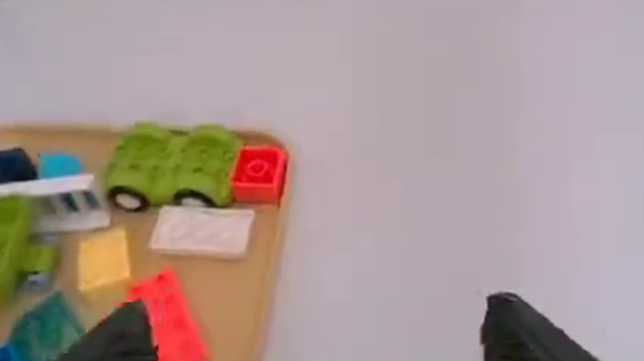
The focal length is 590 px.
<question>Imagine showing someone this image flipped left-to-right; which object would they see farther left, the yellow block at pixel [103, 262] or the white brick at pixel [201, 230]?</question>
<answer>the white brick</answer>
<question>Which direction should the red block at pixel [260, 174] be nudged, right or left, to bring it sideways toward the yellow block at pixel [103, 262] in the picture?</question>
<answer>left</answer>
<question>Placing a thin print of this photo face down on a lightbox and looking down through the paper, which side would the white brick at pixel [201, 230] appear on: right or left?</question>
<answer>right</answer>
